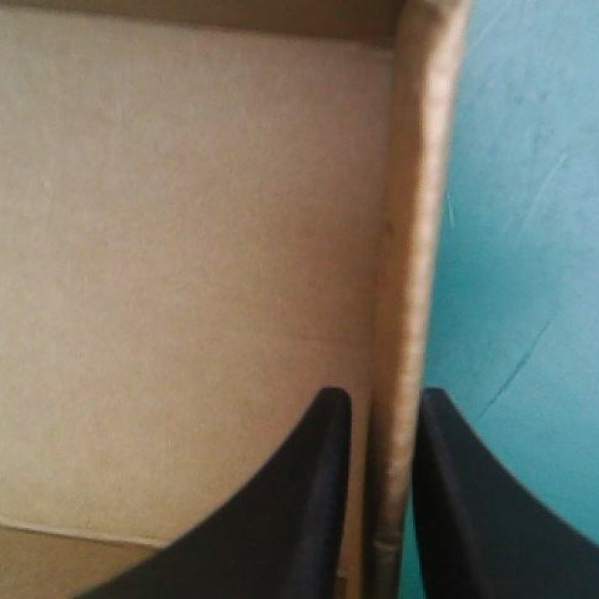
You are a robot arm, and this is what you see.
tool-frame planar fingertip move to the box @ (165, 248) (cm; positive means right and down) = [-6.3, -1.5]
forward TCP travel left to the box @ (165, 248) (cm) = 6.9
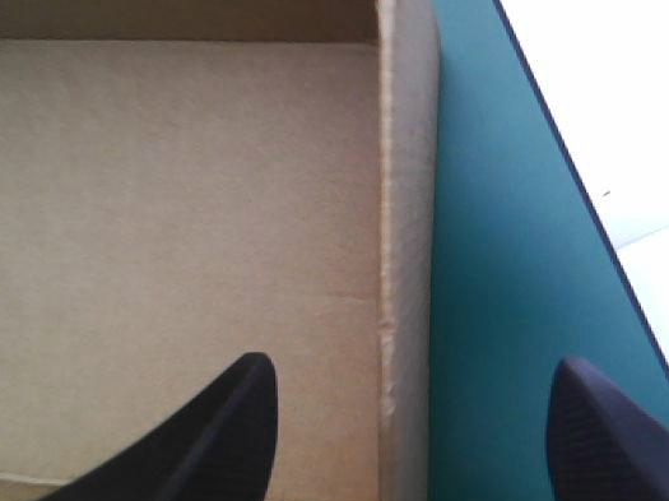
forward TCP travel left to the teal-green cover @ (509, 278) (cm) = 10.6
